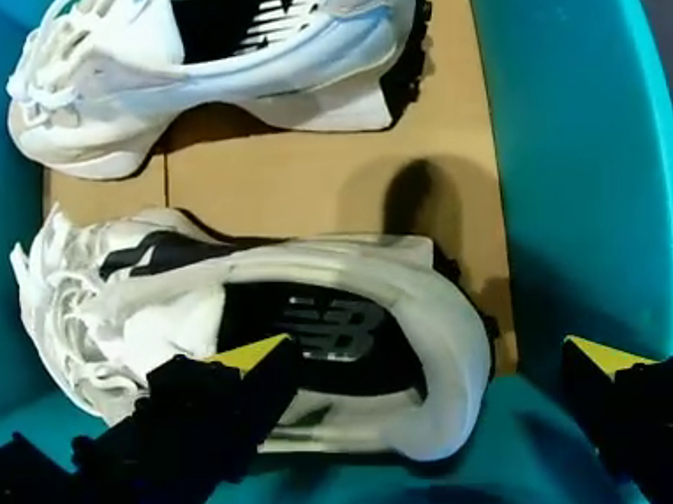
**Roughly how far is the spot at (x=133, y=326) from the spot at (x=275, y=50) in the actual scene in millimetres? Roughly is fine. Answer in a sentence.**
In the real scene, the spot at (x=133, y=326) and the spot at (x=275, y=50) are separated by 119 mm, point to point.

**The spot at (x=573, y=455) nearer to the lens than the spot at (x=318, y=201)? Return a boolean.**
true

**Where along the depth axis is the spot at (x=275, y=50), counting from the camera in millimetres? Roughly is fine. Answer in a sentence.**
From the lens, the spot at (x=275, y=50) is about 119 mm away.

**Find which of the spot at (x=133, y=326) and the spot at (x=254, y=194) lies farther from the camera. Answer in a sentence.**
Ranking the spot at (x=133, y=326) and the spot at (x=254, y=194) by depth, the farther comes out as the spot at (x=254, y=194).

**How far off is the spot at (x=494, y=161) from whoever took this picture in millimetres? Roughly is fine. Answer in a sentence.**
The spot at (x=494, y=161) lies at roughly 196 mm from the camera.

